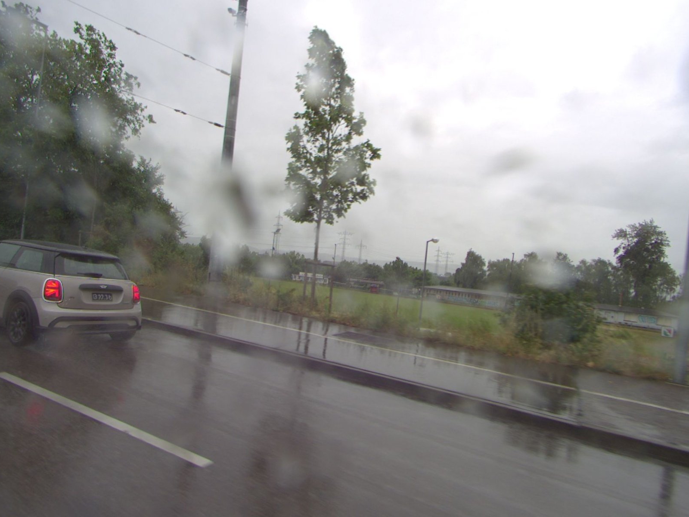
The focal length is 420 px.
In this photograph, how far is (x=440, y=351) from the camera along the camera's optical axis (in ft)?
34.0

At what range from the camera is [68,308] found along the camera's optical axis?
5.29 meters

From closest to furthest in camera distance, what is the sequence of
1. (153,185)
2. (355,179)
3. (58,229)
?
(355,179) → (58,229) → (153,185)

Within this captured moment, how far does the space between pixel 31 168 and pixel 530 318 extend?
2210cm

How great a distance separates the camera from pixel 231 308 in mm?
13590

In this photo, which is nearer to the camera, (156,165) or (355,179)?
(355,179)

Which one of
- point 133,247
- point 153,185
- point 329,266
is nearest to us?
point 329,266

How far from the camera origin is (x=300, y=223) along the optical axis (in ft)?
41.5

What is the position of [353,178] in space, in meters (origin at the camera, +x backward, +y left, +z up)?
(-12.16, -0.24, 2.18)

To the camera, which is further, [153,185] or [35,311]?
[153,185]

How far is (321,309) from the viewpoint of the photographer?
44.4 feet

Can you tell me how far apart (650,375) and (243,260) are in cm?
1841

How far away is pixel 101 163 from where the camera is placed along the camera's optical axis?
23.5 m

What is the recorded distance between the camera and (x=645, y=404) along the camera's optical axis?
669 cm

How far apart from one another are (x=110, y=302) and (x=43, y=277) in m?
0.90

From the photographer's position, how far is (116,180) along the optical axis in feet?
70.8

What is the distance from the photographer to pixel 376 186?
12544mm

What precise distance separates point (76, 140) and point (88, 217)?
3.90m

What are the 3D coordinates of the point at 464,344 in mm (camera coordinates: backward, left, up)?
(-10185, -2837, -1957)

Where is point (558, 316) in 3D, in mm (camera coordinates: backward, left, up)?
(-10166, -4962, -1302)

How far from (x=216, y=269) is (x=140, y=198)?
11.2 metres

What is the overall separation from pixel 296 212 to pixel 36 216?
52.5 feet
